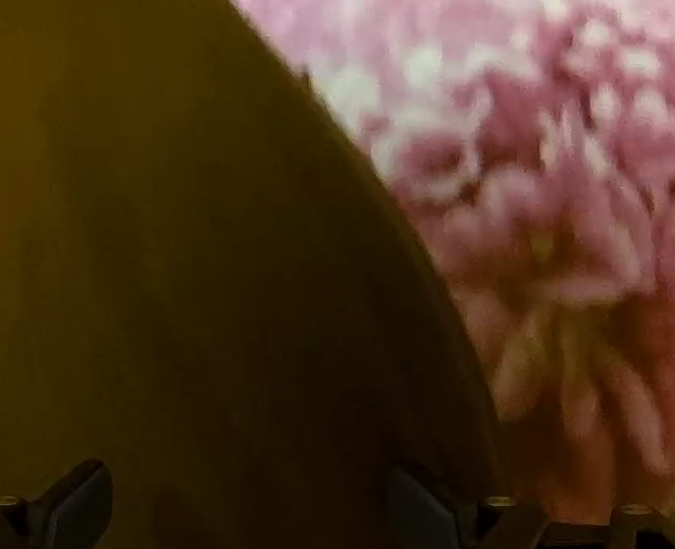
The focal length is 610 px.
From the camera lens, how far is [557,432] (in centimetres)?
16.9

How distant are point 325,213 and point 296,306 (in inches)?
1.25

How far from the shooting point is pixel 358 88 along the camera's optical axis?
21.8cm

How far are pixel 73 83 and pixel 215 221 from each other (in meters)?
0.101

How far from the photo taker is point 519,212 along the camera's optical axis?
0.193 m

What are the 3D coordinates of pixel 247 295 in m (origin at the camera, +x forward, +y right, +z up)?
(0.185, -0.028, -0.007)

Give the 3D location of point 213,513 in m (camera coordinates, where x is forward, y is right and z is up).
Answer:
(0.163, -0.035, -0.069)

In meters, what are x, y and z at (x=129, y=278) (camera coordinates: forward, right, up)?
(0.193, -0.068, -0.001)

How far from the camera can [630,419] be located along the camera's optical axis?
166 mm

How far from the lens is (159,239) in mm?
196

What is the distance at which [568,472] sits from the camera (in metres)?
0.164

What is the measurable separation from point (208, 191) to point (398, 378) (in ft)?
0.290

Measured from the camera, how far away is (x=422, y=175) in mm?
203

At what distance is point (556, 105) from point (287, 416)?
0.143 metres

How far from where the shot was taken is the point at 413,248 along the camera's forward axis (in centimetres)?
18.5

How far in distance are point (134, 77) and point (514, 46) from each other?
0.149 m

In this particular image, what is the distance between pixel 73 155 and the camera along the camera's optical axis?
21.5 centimetres
